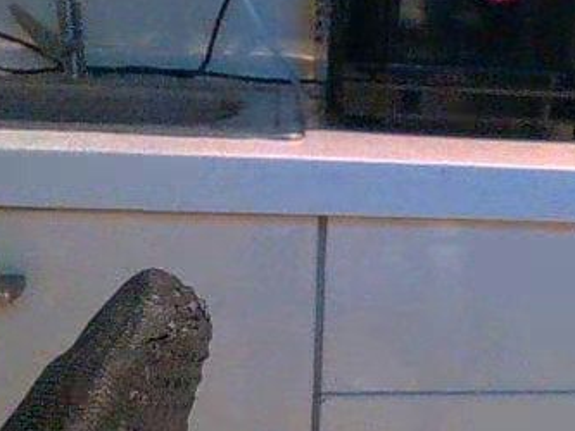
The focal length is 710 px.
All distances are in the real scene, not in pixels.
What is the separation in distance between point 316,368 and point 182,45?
549 mm

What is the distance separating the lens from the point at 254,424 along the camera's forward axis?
1.462 ft

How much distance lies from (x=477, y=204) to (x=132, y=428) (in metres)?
0.359

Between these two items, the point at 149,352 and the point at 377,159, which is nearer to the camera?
the point at 149,352

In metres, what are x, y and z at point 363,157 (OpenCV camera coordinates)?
(0.045, -0.033, 0.407)

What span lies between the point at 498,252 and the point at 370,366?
0.108 m

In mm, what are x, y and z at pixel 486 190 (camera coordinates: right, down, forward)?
(118, -15, 406)

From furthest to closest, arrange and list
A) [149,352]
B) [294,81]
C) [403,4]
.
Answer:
[294,81] → [403,4] → [149,352]

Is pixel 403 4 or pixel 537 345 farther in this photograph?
pixel 403 4

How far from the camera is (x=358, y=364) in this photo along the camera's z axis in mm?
436

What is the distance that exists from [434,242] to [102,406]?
1.183 ft

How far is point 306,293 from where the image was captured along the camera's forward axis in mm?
421

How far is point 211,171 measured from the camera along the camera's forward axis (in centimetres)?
39.8

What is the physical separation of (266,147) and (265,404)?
162 mm

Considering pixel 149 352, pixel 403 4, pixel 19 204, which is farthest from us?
pixel 403 4

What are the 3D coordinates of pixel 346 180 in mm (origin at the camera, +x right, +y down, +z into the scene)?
(35, -20, 404)

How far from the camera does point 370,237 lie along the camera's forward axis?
0.413 m

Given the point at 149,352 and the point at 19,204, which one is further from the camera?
the point at 19,204

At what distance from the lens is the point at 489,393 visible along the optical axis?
0.444 meters

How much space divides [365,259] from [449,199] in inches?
2.44

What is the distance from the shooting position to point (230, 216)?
40.6cm

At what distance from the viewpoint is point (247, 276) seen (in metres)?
0.417

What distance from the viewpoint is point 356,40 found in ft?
1.827
